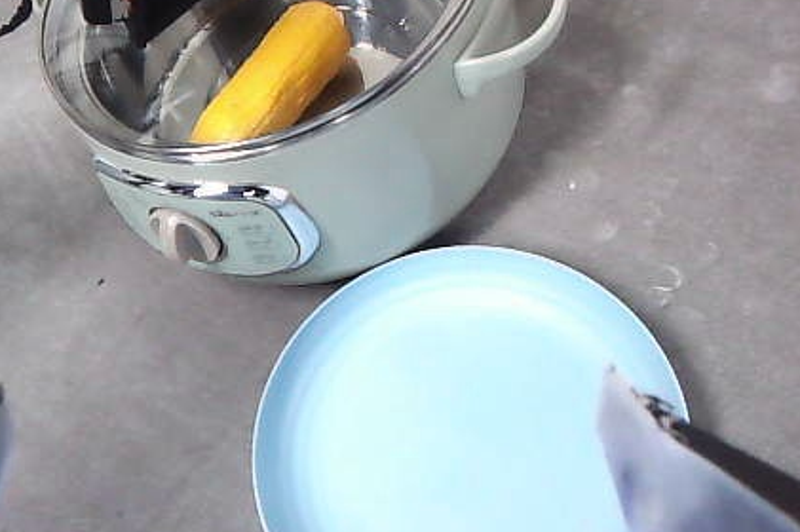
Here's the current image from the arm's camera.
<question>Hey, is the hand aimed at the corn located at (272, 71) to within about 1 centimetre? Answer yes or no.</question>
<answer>no</answer>
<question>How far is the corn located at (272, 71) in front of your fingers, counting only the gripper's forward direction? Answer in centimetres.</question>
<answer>34.9 centimetres</answer>
